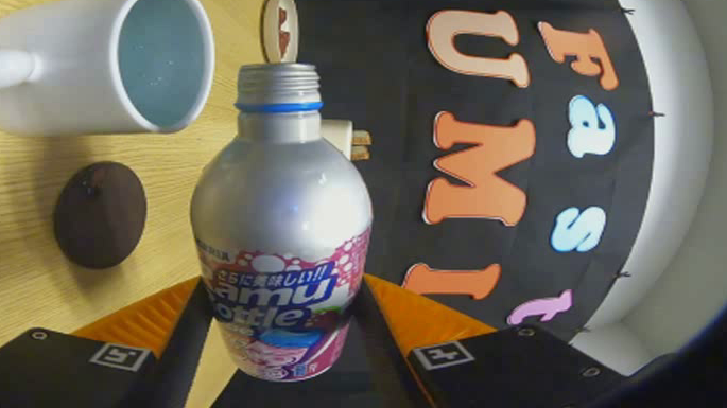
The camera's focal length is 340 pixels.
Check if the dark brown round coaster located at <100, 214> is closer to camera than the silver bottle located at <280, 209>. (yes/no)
no

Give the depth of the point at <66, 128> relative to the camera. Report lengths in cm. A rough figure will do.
9 centimeters

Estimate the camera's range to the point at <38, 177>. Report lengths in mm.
123 millimeters

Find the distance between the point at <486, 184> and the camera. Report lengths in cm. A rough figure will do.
92 centimeters

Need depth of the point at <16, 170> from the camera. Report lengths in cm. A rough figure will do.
10 centimeters

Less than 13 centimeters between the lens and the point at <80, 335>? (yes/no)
yes

